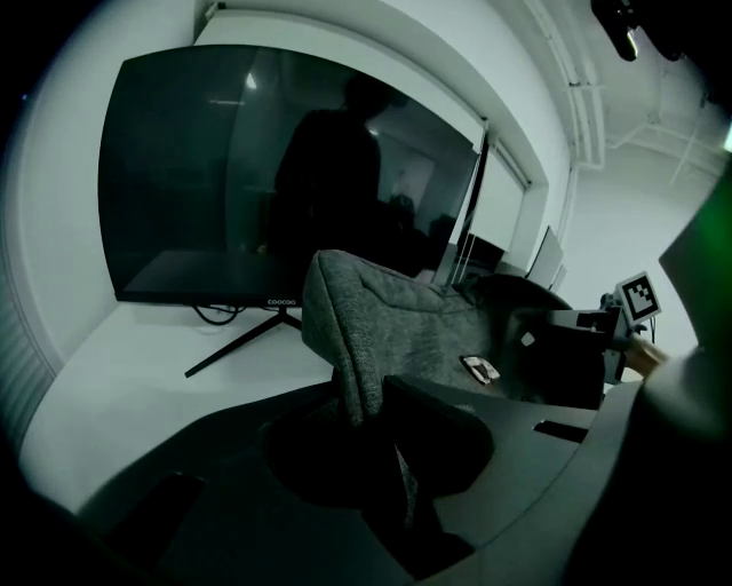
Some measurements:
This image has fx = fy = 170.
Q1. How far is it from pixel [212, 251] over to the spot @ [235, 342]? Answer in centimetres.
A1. 17.6

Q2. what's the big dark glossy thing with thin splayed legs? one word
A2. monitor

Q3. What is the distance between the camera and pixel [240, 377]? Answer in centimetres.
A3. 22.4

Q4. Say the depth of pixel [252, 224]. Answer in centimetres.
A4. 18.9

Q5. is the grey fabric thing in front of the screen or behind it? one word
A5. front

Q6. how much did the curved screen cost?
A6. i can't tell the price of the screen from a photo.

